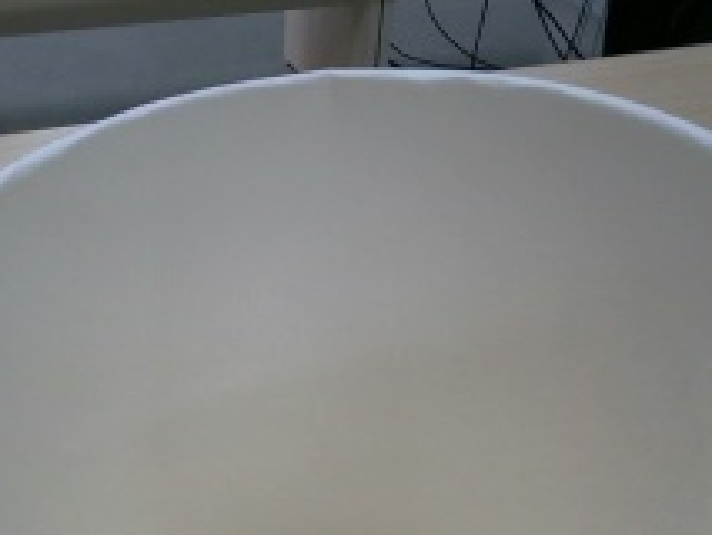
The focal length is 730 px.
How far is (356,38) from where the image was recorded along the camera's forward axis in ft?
5.485

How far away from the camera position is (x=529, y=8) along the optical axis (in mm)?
1790

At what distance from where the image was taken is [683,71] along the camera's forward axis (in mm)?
437

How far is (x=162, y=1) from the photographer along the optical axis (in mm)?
1478

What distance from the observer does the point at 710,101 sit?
40.1 cm

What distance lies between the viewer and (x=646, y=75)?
1.408 feet

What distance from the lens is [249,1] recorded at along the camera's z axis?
1.531 metres

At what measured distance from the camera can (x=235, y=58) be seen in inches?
81.30
